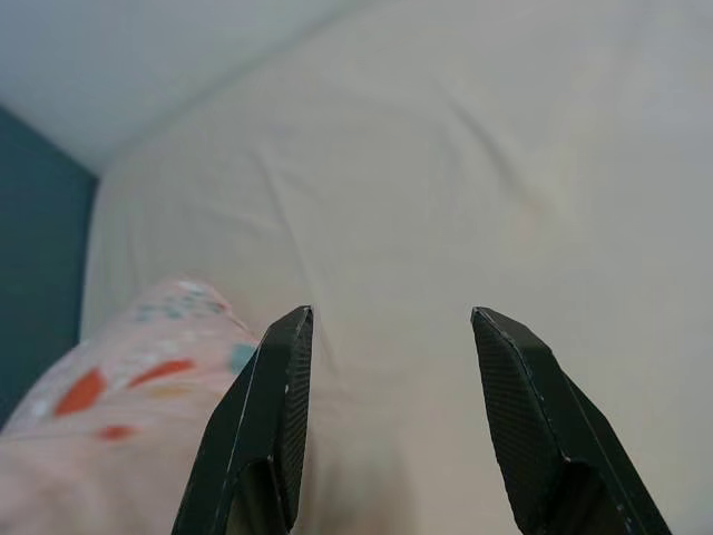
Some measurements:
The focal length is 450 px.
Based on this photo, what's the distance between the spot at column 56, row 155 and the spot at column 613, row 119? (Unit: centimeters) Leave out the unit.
96.0
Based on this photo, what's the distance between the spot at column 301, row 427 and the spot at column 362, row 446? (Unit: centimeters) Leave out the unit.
32.5
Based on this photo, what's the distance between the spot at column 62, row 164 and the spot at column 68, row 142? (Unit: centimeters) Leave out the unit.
6.1
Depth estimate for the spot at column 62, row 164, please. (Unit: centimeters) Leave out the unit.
90.0
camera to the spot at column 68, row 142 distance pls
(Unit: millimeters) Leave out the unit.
864
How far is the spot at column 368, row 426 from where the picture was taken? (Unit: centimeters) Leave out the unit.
39.6
